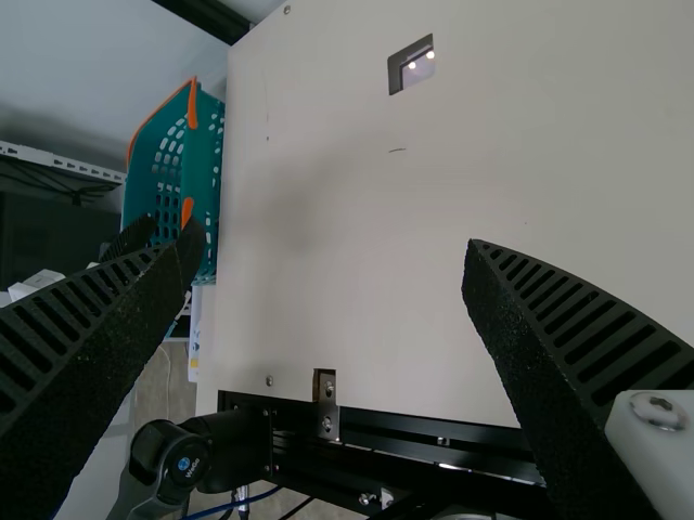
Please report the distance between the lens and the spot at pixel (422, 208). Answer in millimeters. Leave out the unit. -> 446
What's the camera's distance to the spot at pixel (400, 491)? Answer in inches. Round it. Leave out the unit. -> 17
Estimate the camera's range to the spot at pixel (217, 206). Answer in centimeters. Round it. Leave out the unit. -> 73
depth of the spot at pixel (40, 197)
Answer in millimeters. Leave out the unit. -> 1272
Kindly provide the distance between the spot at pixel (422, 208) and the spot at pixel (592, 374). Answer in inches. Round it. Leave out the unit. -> 15
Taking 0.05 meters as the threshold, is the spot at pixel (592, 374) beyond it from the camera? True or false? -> True.
